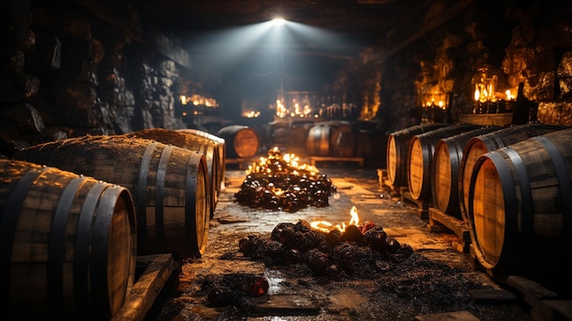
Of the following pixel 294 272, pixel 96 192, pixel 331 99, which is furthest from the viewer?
pixel 331 99

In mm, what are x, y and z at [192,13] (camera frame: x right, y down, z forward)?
(-2229, -3502, 9391)

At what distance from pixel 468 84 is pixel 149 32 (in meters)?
7.35

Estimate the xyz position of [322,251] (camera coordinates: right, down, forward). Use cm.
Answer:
(32, 82, 352)

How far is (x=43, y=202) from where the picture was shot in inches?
69.1

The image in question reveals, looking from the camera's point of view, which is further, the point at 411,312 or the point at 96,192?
the point at 411,312

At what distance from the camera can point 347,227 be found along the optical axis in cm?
388

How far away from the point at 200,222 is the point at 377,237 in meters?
1.62

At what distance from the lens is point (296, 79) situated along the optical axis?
20828mm

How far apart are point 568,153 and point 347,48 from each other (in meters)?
12.4

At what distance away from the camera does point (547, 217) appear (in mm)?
2535

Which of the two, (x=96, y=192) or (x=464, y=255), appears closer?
(x=96, y=192)

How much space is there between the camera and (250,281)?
9.55 ft

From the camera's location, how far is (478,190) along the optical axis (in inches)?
127

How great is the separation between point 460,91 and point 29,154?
6.77 m

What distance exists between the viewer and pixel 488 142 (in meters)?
3.43

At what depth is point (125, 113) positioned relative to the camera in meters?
8.81

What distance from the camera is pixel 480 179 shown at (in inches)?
126

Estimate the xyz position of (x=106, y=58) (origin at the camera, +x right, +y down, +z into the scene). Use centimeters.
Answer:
(-351, -200, 772)

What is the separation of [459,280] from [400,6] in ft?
23.2

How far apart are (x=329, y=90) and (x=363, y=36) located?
8.19 meters

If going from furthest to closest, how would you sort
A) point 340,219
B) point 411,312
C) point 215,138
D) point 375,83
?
point 375,83 → point 215,138 → point 340,219 → point 411,312
